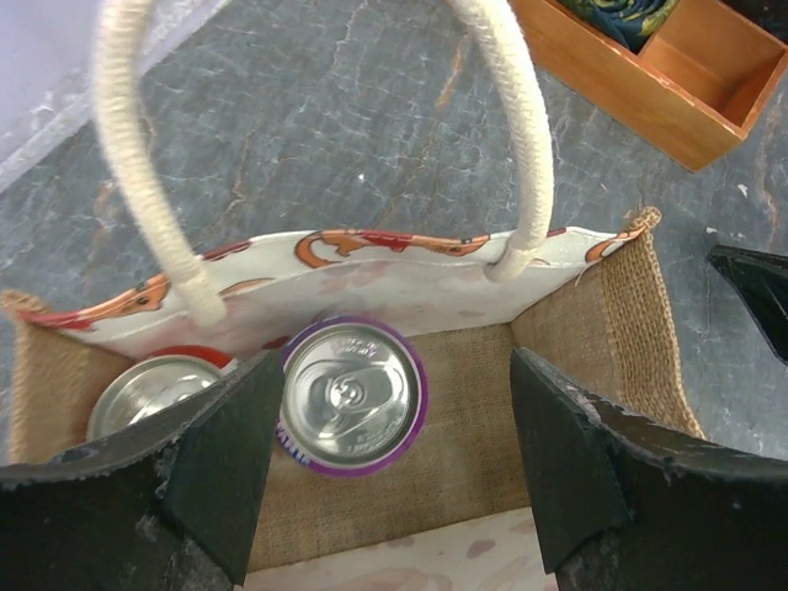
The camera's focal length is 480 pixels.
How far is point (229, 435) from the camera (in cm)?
10.3
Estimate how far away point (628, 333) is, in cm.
17.5
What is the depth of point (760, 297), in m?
0.282
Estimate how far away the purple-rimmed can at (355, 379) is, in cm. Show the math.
Real size ≈ 5.9 cm
Endpoints: (345, 475), (362, 319)
Size in the image = √((362 − 345)² + (475 − 319)²) = 157 px
Depth = focal length × real size / size in the image = 480 × 5.9 / 157 = 18.0 cm
